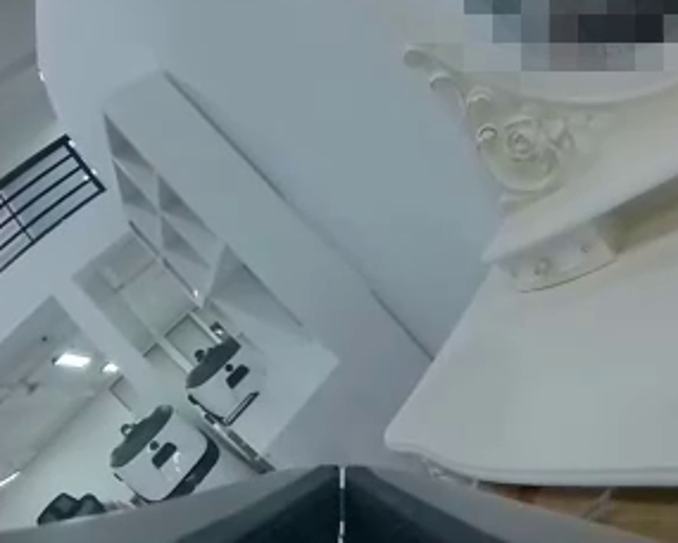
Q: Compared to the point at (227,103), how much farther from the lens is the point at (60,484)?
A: 2444 millimetres
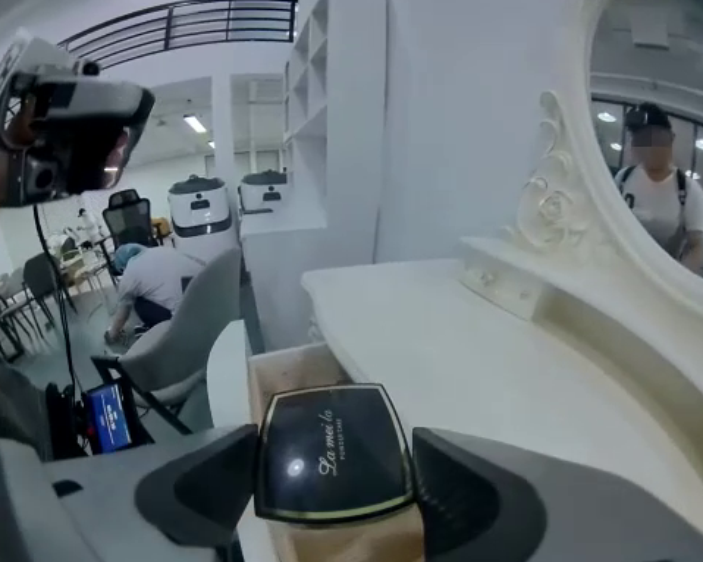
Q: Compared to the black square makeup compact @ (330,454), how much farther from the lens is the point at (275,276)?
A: 879 millimetres
